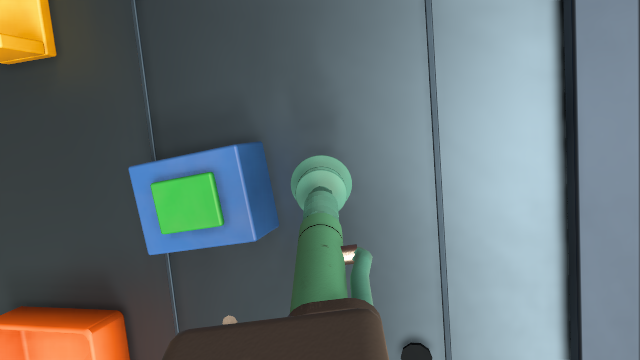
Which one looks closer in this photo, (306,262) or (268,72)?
(306,262)

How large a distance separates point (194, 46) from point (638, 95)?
263 millimetres

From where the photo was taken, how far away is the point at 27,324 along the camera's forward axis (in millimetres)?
328

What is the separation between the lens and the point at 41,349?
367 mm

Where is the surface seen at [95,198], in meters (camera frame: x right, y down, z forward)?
(-0.176, 0.015, 0.339)

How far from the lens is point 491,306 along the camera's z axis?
0.873 ft

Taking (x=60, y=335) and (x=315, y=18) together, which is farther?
(x=60, y=335)

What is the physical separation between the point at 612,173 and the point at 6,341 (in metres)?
0.452

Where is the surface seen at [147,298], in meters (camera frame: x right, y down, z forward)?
(-0.135, 0.093, 0.338)

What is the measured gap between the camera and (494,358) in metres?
0.270

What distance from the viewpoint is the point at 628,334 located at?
23.1cm

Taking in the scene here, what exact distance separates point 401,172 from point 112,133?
21.7cm

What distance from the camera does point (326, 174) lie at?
21.4 cm

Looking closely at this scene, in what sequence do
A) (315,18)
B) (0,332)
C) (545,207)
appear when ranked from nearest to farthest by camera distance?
(545,207), (315,18), (0,332)

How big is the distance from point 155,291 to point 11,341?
141 millimetres

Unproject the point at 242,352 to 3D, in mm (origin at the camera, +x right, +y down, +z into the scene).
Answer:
(-10, 23, 58)

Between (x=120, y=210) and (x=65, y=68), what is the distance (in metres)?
0.116

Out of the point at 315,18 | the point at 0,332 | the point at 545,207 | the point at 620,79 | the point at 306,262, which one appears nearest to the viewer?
the point at 306,262

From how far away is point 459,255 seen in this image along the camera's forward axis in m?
0.267

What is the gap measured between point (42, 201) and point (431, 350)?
12.71 inches

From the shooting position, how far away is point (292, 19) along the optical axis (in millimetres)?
276

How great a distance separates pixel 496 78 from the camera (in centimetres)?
24.8
